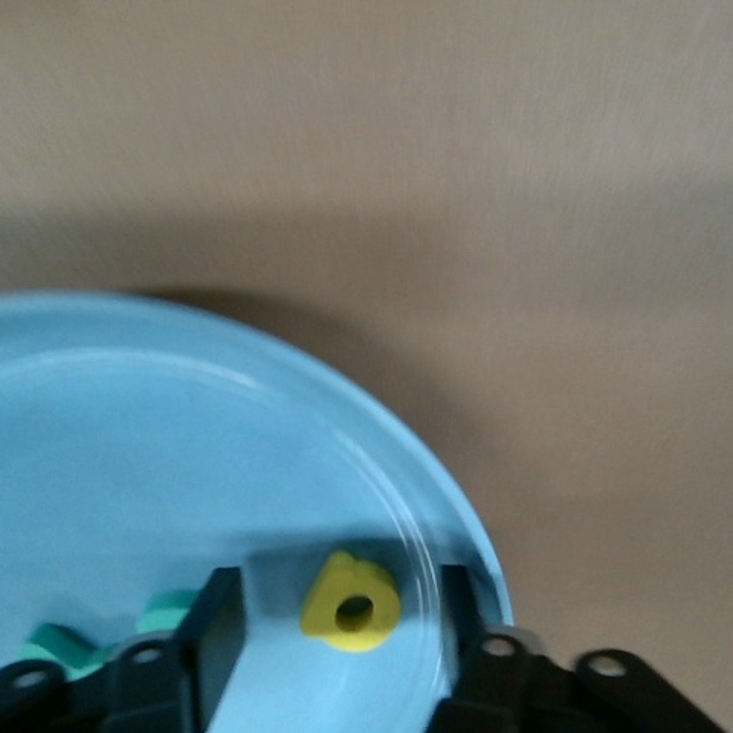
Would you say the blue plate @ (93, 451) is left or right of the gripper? Easy: left.
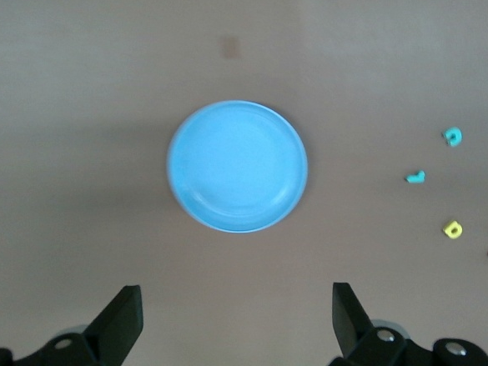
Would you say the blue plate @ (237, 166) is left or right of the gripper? Easy: left.
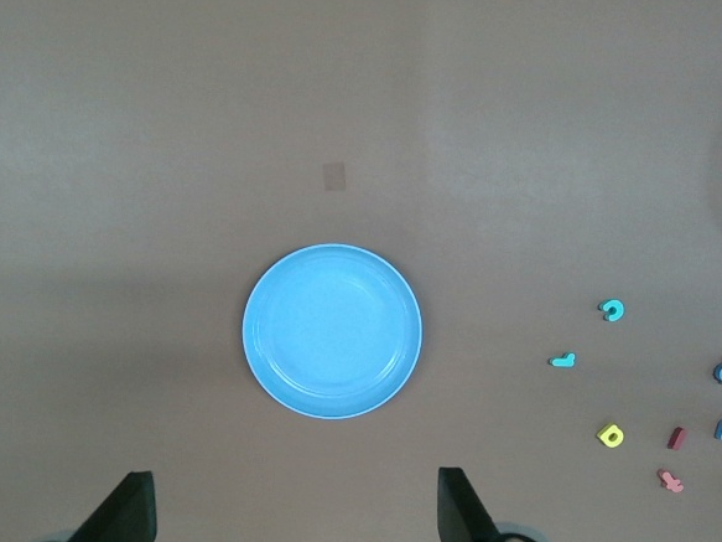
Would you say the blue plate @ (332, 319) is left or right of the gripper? Easy: right.
